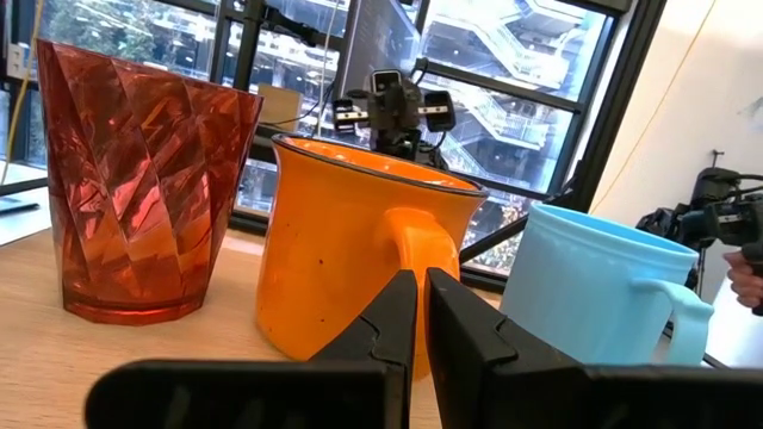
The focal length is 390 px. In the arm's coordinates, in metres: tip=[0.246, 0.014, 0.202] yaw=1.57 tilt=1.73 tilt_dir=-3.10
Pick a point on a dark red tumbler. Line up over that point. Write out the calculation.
Dark red tumbler: at (142, 179)
Spot straight below the gripper: below the image
Error right in the image ≈ -0.113 m
Error up in the image ≈ 0.052 m
Image right, in the arm's axes = (cos(yaw), sin(yaw)) = (cos(1.57), sin(1.57)) = (0.001, 1.000)
Image up, in the arm's axes = (-sin(yaw), cos(yaw)) = (-1.000, 0.001)
Move = error right × image right + error up × image up = -0.113 × (0.001, 1.000) + 0.052 × (-1.000, 0.001) = (-0.052, -0.113) m
Goal = tip + move = (0.246, 0.014) + (-0.052, -0.113) = (0.194, -0.099) m
Length of the move = √((-0.052)² + (-0.113)²) = 0.124 m
Lined up before moving (within 0.02 m)? 0.124 ≥ 0.02, so no
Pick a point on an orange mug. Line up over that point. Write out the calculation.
Orange mug: at (346, 249)
Spot straight below the gripper: below the image
Error right in the image ≈ -0.025 m
Error up in the image ≈ 0.045 m
Image right, in the arm's axes = (cos(yaw), sin(yaw)) = (cos(1.57), sin(1.57)) = (0.001, 1.000)
Image up, in the arm's axes = (-sin(yaw), cos(yaw)) = (-1.000, 0.001)
Move = error right × image right + error up × image up = -0.025 × (0.001, 1.000) + 0.045 × (-1.000, 0.001) = (-0.045, -0.025) m
Goal = tip + move = (0.246, 0.014) + (-0.045, -0.025) = (0.201, -0.011) m
Length of the move = √((-0.045)² + (-0.025)²) = 0.051 m
Lined up before moving (within 0.02 m)? 0.051 ≥ 0.02, so no
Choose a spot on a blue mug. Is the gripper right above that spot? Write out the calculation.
Blue mug: at (596, 286)
Spot straight below the gripper: below the image
Error right in the image ≈ 0.094 m
Error up in the image ≈ 0.072 m
Image right, in the arm's axes = (cos(yaw), sin(yaw)) = (cos(1.57), sin(1.57)) = (0.001, 1.000)
Image up, in the arm's axes = (-sin(yaw), cos(yaw)) = (-1.000, 0.001)
Move = error right × image right + error up × image up = 0.094 × (0.001, 1.000) + 0.072 × (-1.000, 0.001) = (-0.072, 0.094) m
Goal = tip + move = (0.246, 0.014) + (-0.072, 0.094) = (0.174, 0.108) m
Length of the move = √((-0.072)² + 0.094²) = 0.118 m
Lined up (within 0.02 m)? 0.118 ≥ 0.02, so no
